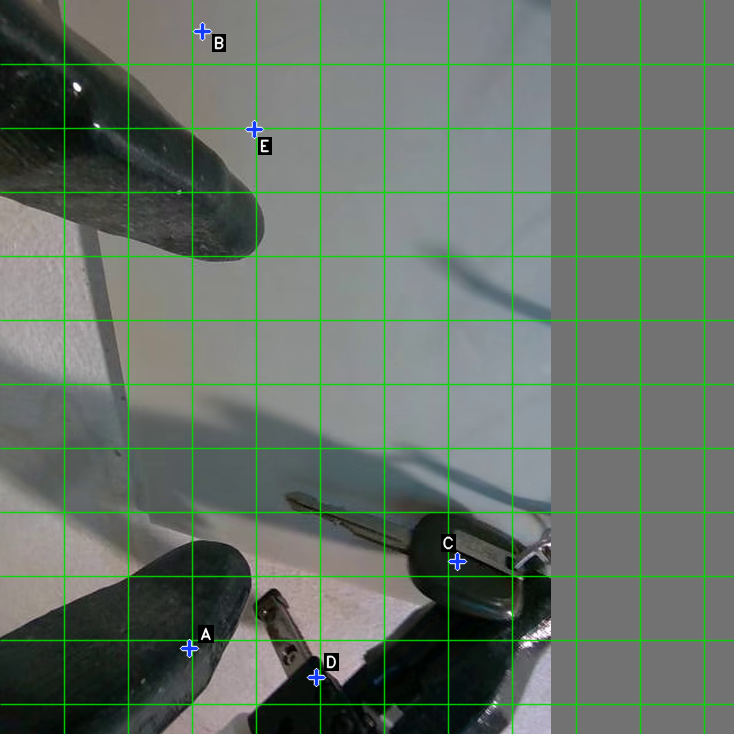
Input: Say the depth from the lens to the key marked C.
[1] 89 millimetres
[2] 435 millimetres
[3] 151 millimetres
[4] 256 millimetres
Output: [3]
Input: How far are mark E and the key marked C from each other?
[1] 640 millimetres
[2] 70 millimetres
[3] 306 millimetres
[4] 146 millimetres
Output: [4]
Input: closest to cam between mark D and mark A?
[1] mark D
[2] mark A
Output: [2]
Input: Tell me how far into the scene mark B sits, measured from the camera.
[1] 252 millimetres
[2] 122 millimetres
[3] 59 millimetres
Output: [2]
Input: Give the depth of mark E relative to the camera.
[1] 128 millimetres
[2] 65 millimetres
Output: [1]
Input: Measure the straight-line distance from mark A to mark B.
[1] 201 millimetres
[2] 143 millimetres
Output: [2]
